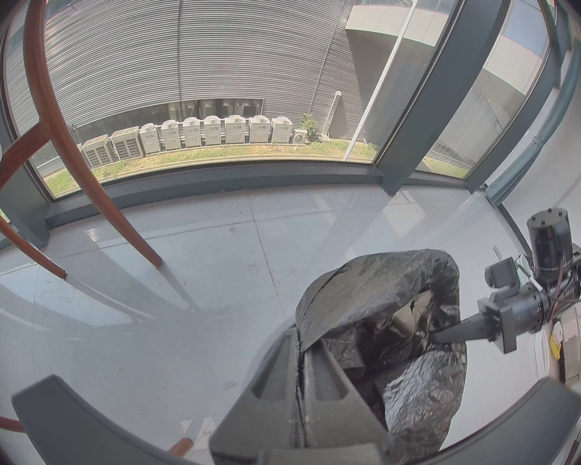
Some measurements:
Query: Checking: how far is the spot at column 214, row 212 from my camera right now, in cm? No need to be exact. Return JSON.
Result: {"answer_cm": 52}
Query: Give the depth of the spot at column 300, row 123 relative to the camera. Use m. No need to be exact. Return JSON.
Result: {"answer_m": 0.56}
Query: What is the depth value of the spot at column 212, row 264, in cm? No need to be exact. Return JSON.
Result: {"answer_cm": 43}
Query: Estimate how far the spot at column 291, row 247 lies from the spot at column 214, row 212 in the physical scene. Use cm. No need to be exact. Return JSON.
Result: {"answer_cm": 26}
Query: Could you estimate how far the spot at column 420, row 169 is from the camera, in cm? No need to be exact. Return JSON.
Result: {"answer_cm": 99}
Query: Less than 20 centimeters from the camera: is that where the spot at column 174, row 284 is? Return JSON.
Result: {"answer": false}
